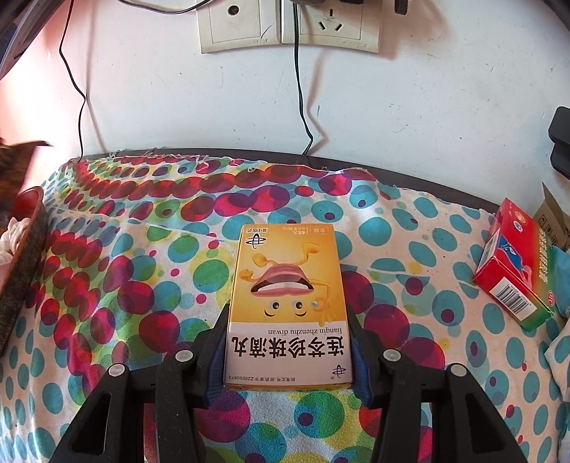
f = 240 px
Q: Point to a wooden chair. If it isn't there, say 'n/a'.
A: n/a
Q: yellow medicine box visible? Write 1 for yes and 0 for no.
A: 1
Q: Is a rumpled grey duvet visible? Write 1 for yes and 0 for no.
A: 0
